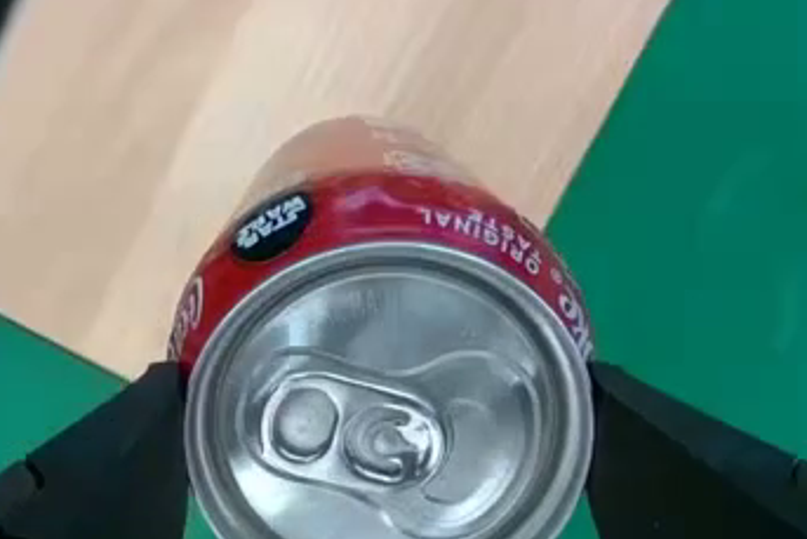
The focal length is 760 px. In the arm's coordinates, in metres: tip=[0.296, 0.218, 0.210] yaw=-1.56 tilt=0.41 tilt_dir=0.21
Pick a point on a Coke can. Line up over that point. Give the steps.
Coke can: at (379, 344)
Where the gripper would land: (385, 401)
Offset right in the picture: about -0.001 m
Offset up in the picture: about 0.009 m
Picture right, in the arm's axes = (cos(yaw), sin(yaw)) = (cos(-1.56), sin(-1.56)) = (0.011, -1.000)
Picture up, in the arm's axes = (-sin(yaw), cos(yaw)) = (1.000, 0.011)
Move = offset right * picture right + offset up * picture up = -0.001 * (0.011, -1.000) + 0.009 * (1.000, 0.011) = (0.009, 0.001) m
Target = tip + move = (0.296, 0.218) + (0.009, 0.001) = (0.305, 0.219) m
Distance to move = sqrt(0.009^2 + 0.001^2) = 0.009 m
Lined up to begin with (within 0.02 m)? 0.009 < 0.02, so yes
